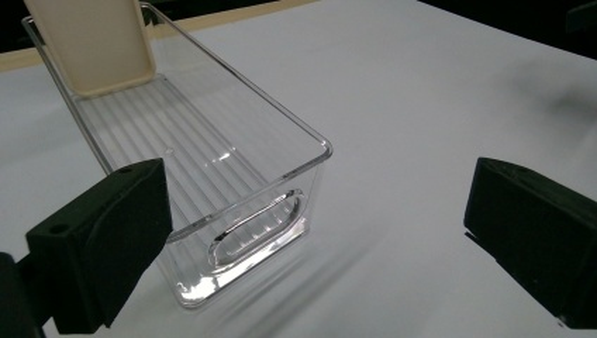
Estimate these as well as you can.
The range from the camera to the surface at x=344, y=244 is 0.205 metres.
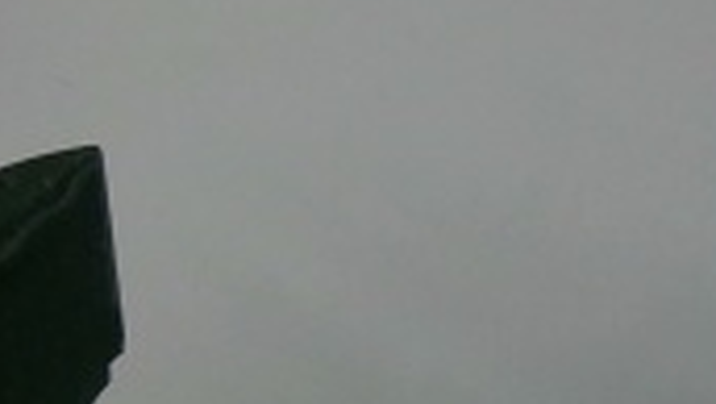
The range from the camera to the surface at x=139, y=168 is 0.214 metres.
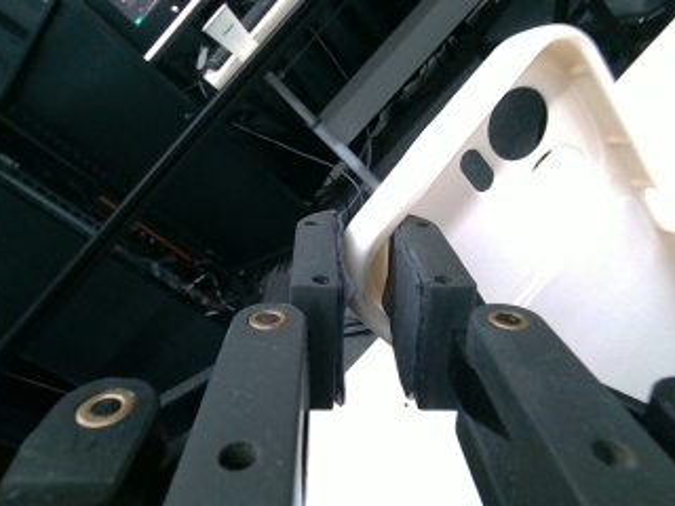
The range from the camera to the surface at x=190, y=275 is 1.679 metres.
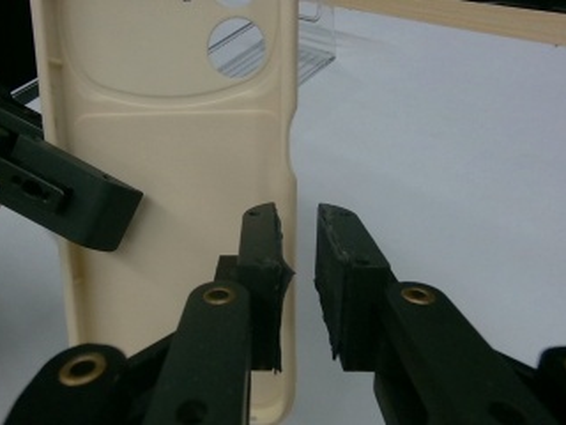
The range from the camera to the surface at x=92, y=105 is 0.124 metres.
